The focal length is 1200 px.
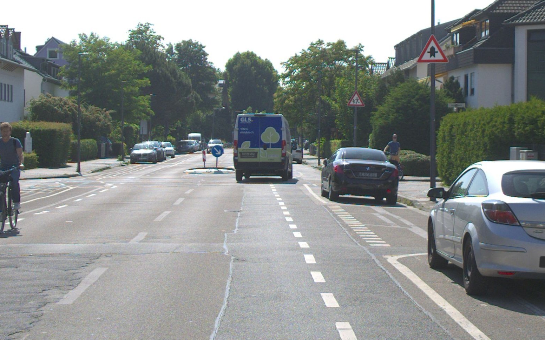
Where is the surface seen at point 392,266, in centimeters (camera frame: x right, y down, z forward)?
(147, 117, 1476)

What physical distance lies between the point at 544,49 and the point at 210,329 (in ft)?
179

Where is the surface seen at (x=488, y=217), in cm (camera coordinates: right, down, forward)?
(219, 47, 1218)

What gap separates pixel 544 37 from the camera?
6164cm

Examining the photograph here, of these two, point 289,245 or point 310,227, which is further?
point 310,227

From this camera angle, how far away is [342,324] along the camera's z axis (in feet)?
32.9

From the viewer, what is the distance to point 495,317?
10.7 meters

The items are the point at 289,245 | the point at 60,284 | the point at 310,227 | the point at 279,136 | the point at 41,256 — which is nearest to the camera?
the point at 60,284

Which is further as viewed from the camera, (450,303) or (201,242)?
(201,242)

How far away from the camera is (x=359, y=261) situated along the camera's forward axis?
15.2m

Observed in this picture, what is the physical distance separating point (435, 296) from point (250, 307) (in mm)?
2103

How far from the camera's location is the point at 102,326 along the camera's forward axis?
9686mm

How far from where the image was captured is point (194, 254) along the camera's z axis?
15583 millimetres

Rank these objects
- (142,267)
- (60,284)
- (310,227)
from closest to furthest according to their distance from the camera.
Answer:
(60,284) → (142,267) → (310,227)

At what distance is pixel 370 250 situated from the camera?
16.6 meters

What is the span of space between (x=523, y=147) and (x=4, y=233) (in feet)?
54.4

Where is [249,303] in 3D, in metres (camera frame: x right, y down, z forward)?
(-0.21, 1.23, 11.17)

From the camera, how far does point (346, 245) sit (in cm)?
1715

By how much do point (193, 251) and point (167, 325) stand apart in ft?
21.0

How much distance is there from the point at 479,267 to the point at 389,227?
8962mm

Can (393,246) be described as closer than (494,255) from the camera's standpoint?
No

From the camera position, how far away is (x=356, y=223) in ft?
71.7

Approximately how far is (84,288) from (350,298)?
269cm
